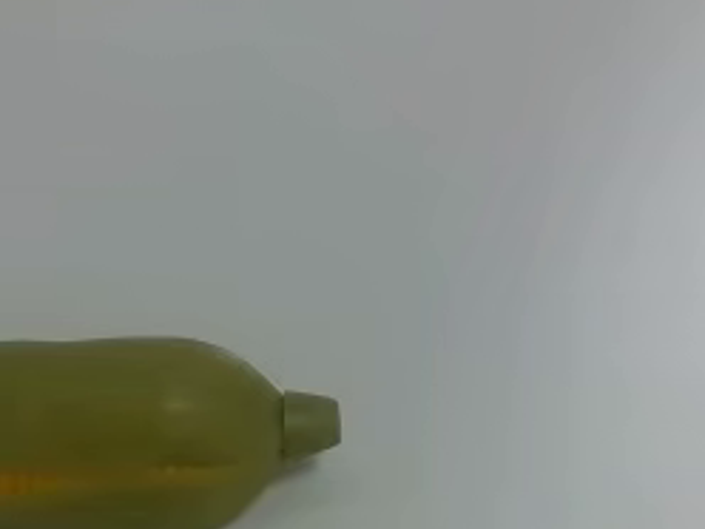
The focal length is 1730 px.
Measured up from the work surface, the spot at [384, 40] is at 0.00 meters.
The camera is 0.37 meters above the work surface.
